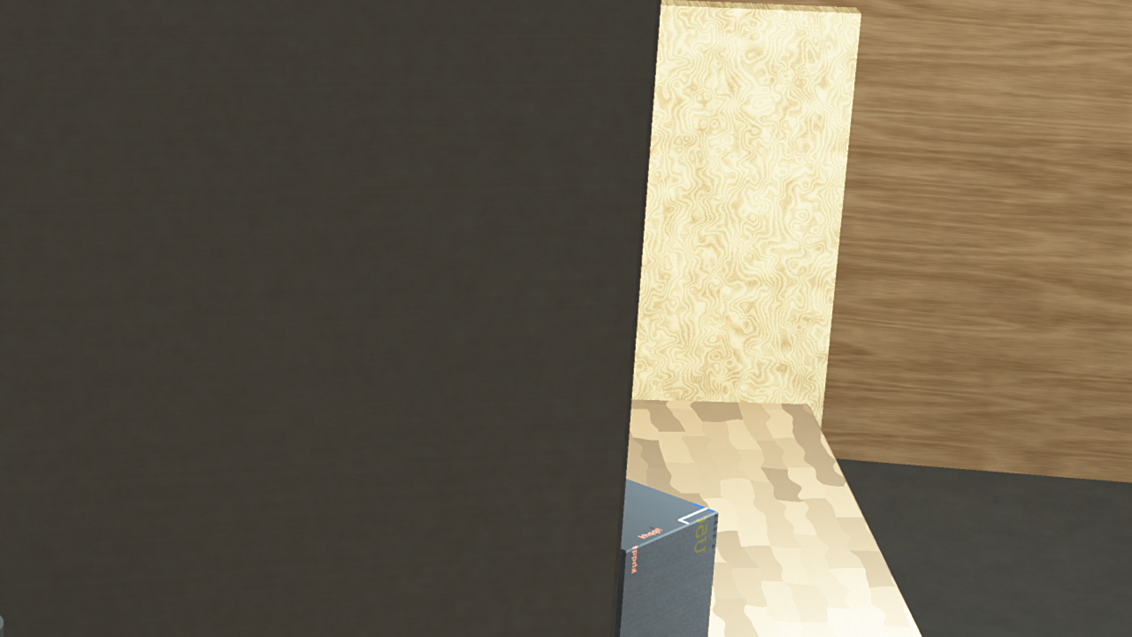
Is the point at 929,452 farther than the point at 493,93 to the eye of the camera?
Yes

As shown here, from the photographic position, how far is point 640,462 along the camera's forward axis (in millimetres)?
2029

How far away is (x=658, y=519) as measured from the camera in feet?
4.499

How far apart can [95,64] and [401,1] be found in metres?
0.118

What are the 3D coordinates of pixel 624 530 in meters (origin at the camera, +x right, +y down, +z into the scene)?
(0.028, 0.101, 1.356)

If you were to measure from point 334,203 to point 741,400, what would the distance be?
3.582ft

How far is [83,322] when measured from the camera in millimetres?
1082

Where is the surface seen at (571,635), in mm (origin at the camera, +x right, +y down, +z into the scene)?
(2, 133, 1192)

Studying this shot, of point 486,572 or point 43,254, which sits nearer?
point 43,254

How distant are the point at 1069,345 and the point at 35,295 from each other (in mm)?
3409

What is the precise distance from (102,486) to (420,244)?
156 mm

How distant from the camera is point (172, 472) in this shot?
3.653ft

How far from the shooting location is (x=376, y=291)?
1.115 meters

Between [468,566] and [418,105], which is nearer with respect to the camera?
[418,105]

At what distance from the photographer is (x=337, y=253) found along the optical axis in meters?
1.104

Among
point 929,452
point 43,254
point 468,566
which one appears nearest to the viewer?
point 43,254

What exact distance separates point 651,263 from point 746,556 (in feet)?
1.040

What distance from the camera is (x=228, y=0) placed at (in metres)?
1.059

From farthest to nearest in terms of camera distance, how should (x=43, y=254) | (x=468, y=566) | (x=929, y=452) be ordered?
(x=929, y=452)
(x=468, y=566)
(x=43, y=254)

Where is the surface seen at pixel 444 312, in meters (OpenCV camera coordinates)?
(-0.048, -0.002, 1.126)

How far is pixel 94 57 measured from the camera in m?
1.050

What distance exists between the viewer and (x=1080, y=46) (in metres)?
4.193

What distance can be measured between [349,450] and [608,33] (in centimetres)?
19.6
